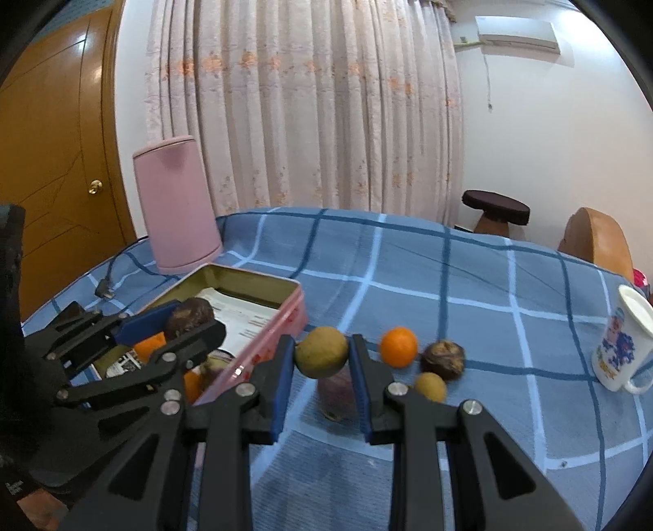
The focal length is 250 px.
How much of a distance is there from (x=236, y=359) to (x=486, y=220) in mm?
2115

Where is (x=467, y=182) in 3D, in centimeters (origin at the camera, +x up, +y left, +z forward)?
(96.6, -147.5, 202.5)

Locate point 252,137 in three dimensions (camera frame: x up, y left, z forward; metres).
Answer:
(0.615, 0.286, 0.925)

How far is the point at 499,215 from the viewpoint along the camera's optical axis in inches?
59.52

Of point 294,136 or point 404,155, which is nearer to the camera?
point 294,136

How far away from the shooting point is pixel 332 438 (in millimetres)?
155

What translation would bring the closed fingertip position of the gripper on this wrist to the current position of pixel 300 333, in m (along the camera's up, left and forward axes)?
(-0.018, 0.021, 0.122)

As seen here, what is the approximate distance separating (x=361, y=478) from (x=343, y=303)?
19.8 centimetres

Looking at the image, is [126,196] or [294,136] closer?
[126,196]

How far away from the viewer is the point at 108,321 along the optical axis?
0.383 feet

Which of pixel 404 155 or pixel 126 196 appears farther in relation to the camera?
pixel 404 155

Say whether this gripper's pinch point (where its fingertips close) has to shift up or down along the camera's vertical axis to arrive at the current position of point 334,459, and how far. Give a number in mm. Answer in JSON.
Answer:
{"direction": "down", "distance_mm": 88}

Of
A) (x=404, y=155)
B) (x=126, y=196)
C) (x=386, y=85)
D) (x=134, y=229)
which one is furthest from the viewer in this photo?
(x=404, y=155)

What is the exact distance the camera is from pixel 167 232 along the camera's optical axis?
1.159 ft

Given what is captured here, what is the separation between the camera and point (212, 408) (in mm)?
70

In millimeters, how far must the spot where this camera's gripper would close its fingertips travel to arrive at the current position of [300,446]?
87

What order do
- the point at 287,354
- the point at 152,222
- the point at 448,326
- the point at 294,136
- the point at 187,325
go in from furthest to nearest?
the point at 294,136
the point at 152,222
the point at 448,326
the point at 187,325
the point at 287,354

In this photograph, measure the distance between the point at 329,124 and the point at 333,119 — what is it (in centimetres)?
3.7

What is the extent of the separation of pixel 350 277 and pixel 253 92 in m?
0.99

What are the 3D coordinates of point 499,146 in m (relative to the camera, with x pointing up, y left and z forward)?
(1.235, -1.674, 1.623)

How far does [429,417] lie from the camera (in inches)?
2.37

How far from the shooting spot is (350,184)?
136.1cm

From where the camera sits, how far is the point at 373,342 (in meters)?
0.24

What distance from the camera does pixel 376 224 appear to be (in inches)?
14.57

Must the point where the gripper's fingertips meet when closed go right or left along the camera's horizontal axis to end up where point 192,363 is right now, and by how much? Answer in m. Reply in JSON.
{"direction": "left", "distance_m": 0.067}

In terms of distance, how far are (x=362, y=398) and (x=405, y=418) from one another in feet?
0.06

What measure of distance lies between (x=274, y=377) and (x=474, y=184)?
103.74 inches
